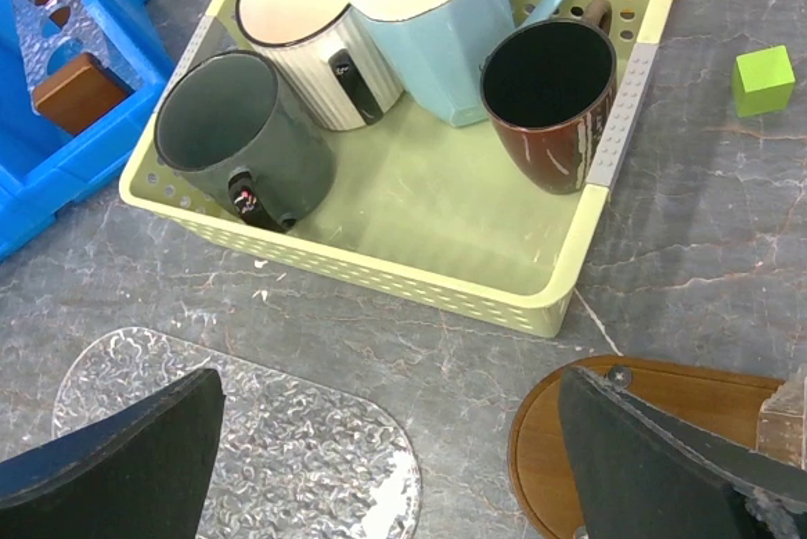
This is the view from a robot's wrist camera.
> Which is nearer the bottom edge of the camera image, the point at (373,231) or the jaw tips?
the jaw tips
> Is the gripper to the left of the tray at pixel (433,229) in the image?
yep
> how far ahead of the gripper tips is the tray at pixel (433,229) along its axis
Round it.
20 cm
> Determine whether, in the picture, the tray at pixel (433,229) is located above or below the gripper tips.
above
